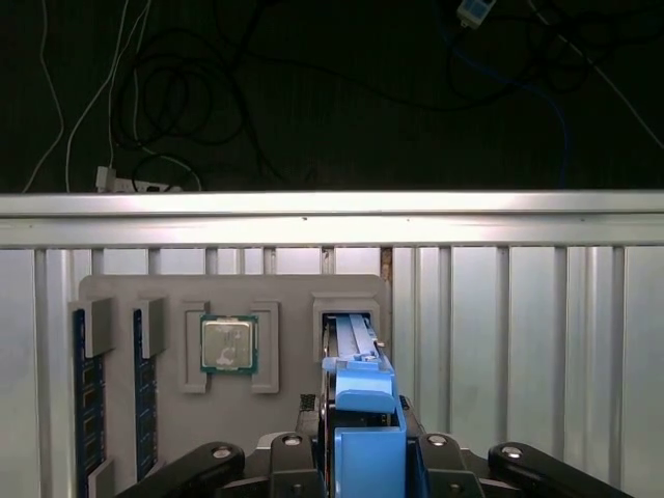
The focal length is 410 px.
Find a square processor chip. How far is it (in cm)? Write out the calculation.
Location: (226, 336)
Edges: (229, 316), (229, 371)
Size in pixels = 371 - 316 = 55 px
Real size ≈ 3.6 cm
Depth = focal length × real size / size in pixels = 410 × 3.6 / 55 = 26.8 cm
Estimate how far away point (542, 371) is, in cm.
28.2
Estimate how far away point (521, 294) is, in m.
0.280
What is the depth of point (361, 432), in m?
0.115
